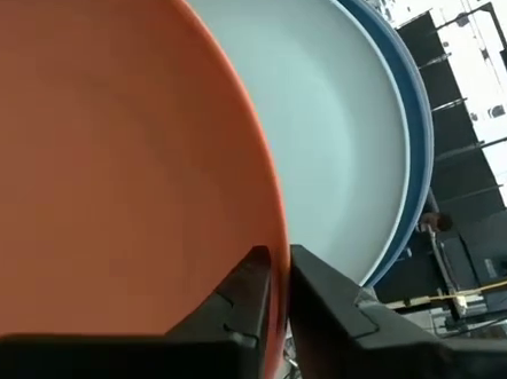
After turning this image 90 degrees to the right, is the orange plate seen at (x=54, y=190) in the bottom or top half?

Top

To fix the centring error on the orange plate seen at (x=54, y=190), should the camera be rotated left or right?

Left

